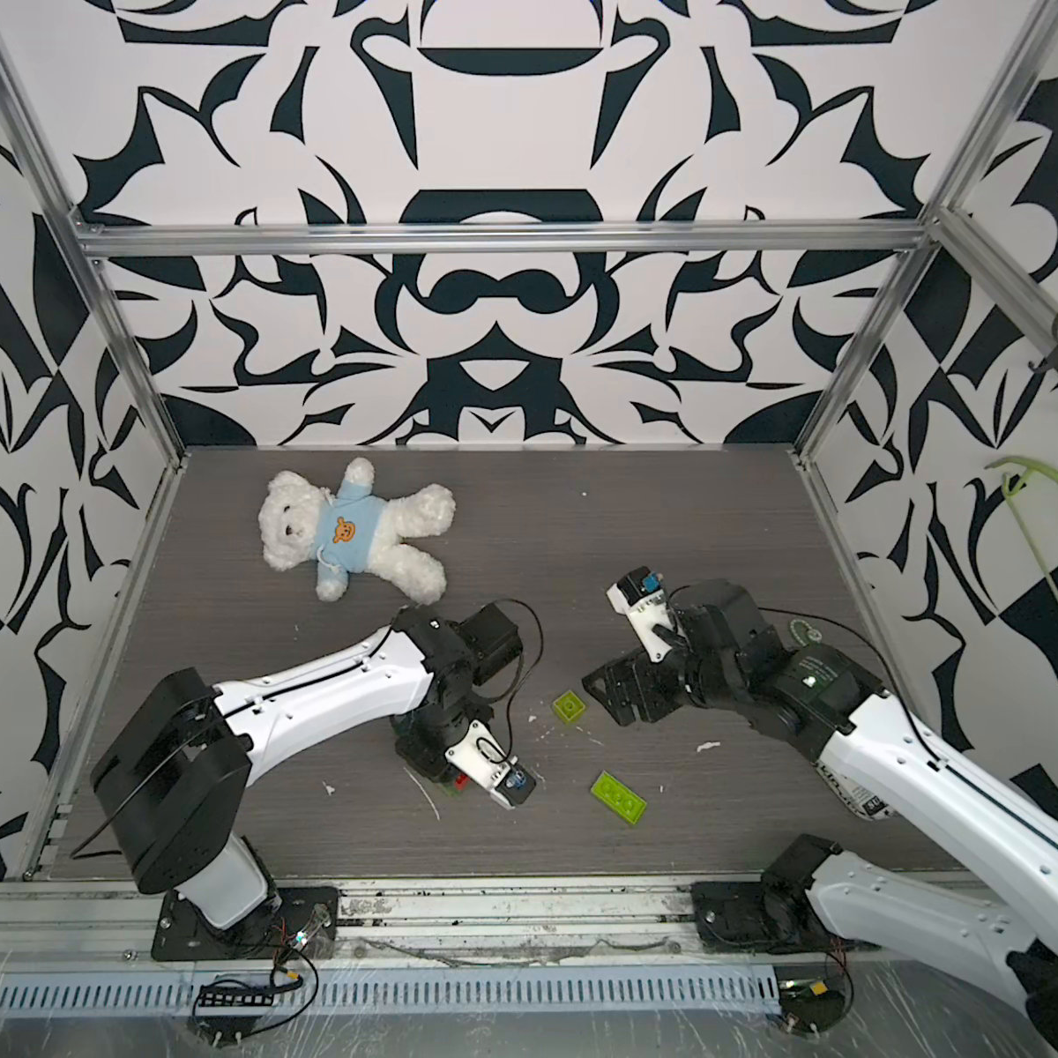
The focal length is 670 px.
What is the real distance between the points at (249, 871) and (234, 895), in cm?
2.6
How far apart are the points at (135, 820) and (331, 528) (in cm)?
58.7
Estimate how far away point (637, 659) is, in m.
0.676
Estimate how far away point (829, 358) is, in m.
1.135
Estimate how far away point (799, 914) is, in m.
0.660
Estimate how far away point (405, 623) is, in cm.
60.3
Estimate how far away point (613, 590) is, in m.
0.714
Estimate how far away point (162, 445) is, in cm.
122.3
